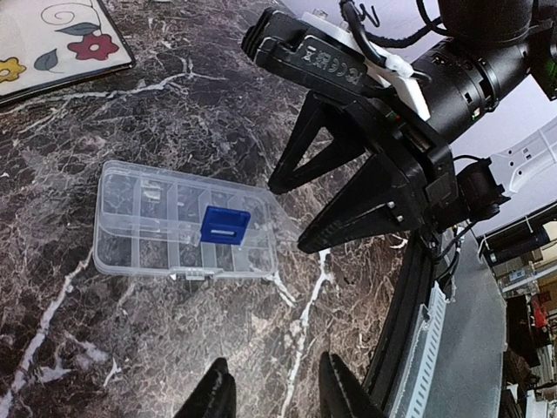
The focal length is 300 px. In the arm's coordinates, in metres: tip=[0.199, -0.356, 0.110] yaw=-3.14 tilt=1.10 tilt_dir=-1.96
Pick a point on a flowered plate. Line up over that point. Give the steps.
Flowered plate: at (57, 43)
Where the gripper would land: (180, 366)
Gap right in the picture ~ -0.164 m
Gap up in the picture ~ 0.210 m
Picture right, in the arm's axes = (cos(yaw), sin(yaw)) = (cos(-3.14), sin(-3.14)) = (-1.000, -0.002)
Picture up, in the arm's axes = (-sin(yaw), cos(yaw)) = (0.002, -1.000)
Move = gap right * picture right + gap up * picture up = -0.164 * (-1.000, -0.002) + 0.210 * (0.002, -1.000) = (0.164, -0.210) m
New position = tip + move = (0.199, -0.356) + (0.164, -0.210) = (0.363, -0.566) m
Distance to move = sqrt(0.164**2 + (-0.210)**2) = 0.266 m
Lined up to begin with (within 0.02 m)? 0.266 >= 0.02, so no
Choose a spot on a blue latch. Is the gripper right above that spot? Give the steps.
Blue latch: at (224, 225)
Where the gripper would land: (180, 366)
Gap right in the picture ~ -0.005 m (as if seen from straight overhead; perspective puts the point's pixel right of the landing spot)
Gap up in the picture ~ 0.071 m
Picture right, in the arm's axes = (cos(yaw), sin(yaw)) = (cos(-3.14), sin(-3.14)) = (-1.000, -0.002)
Picture up, in the arm's axes = (-sin(yaw), cos(yaw)) = (0.002, -1.000)
Move = gap right * picture right + gap up * picture up = -0.005 * (-1.000, -0.002) + 0.071 * (0.002, -1.000) = (0.005, -0.071) m
New position = tip + move = (0.199, -0.356) + (0.005, -0.071) = (0.204, -0.427) m
Distance to move = sqrt(0.005**2 + (-0.071)**2) = 0.071 m
Lined up (within 0.02 m)? 0.071 >= 0.02, so no
